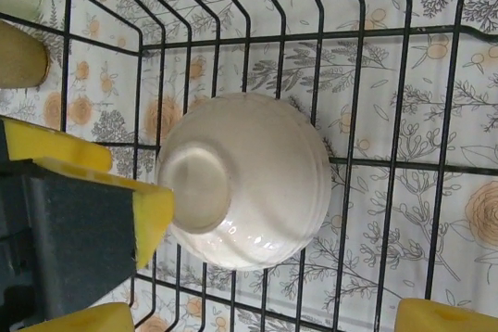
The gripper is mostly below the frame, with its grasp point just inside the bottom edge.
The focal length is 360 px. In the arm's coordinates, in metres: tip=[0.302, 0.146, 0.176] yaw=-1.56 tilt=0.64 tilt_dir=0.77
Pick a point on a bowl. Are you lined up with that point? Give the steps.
Bowl: pixel (243, 161)
Spot straight below the gripper: (375, 233)
Error right in the picture ≈ -0.049 m
Error up in the picture ≈ 0.046 m
Picture right, in the arm's axes = (cos(yaw), sin(yaw)) = (cos(-1.56), sin(-1.56)) = (0.011, -1.000)
Picture up, in the arm's axes = (-sin(yaw), cos(yaw)) = (1.000, 0.011)
Move = error right · picture right + error up · picture up = -0.049 · (0.011, -1.000) + 0.046 · (1.000, 0.011) = (0.045, 0.050) m
Target = tip + move = (0.302, 0.146) + (0.045, 0.050) = (0.347, 0.196) m
Distance to move = √(0.045² + 0.050²) = 0.067 m
Lined up (within 0.02 m)? 0.067 ≥ 0.02, so no
